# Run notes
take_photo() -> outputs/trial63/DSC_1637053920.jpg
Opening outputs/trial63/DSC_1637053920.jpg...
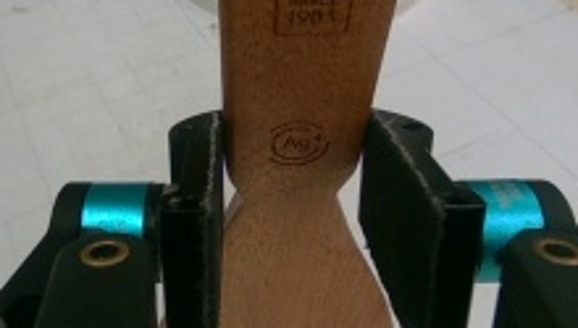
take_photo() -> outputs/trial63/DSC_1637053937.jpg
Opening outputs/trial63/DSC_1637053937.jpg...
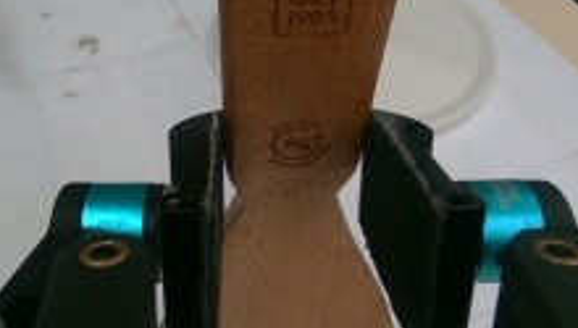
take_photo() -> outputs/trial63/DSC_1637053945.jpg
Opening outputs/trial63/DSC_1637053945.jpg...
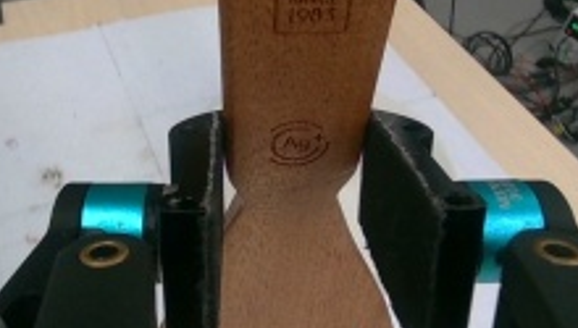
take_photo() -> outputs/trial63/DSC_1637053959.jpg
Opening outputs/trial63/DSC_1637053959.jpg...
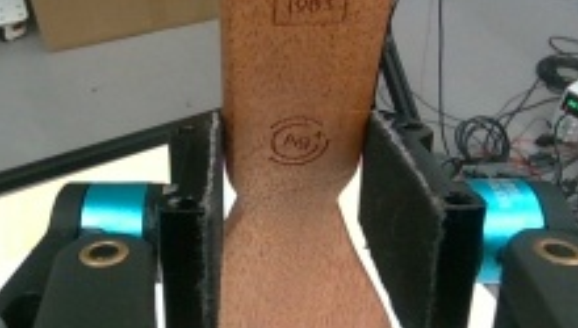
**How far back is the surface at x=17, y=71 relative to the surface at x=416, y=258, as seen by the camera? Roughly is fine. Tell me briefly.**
By about 160 centimetres.

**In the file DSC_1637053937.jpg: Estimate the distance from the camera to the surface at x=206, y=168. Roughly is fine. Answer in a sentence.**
I'd estimate 8 centimetres.

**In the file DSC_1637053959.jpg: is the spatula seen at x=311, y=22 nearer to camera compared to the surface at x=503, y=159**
yes

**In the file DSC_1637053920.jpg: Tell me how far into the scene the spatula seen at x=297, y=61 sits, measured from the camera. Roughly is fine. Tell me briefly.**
9 centimetres from the camera.

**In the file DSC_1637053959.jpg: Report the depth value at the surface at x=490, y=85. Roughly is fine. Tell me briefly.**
178 centimetres, roughly.

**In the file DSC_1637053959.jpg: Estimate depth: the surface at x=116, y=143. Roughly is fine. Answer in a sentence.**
That's 149 centimetres.

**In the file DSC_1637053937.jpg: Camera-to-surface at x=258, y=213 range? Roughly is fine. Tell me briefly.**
12 centimetres or so.

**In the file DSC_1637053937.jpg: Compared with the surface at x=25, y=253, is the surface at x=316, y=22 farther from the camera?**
no

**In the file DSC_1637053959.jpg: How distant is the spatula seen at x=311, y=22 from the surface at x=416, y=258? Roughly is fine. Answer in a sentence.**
I'd say 4 centimetres.

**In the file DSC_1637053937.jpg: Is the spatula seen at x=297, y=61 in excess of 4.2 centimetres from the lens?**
yes

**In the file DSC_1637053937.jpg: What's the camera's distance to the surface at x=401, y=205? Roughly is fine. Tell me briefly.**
9 centimetres or so.

